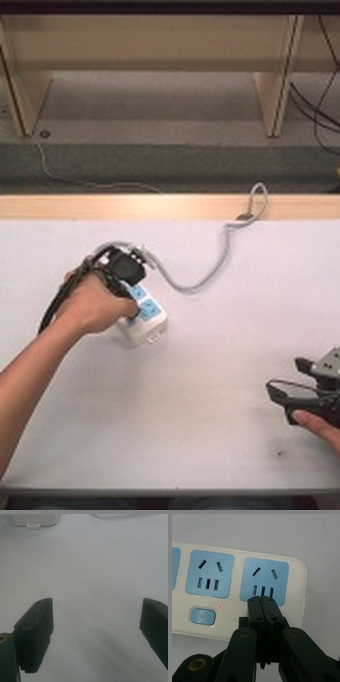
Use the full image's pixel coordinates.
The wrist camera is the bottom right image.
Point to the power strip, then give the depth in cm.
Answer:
(203, 584), 11.3 cm

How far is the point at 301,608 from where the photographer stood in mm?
118

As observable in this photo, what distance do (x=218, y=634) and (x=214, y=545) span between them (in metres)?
0.087

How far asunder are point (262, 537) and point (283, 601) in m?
0.072

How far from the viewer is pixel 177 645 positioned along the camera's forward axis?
13.8cm

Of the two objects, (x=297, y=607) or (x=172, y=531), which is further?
(x=172, y=531)

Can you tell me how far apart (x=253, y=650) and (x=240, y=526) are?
12.7 centimetres

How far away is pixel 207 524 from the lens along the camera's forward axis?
14.7 centimetres

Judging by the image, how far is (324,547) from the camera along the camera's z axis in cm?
15.2

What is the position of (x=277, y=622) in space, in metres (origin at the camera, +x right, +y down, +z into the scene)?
(0.011, 0.012, 0.077)

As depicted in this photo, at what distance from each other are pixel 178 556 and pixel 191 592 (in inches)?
1.18

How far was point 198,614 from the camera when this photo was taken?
112 millimetres

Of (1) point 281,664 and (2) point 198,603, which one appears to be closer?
(1) point 281,664

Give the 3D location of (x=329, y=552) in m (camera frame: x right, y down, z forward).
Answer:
(0.071, -0.044, 0.152)

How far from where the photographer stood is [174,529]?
0.475 feet

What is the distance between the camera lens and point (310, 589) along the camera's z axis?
0.148 metres

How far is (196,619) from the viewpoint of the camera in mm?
112

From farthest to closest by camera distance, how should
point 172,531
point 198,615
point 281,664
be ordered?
point 172,531 → point 198,615 → point 281,664
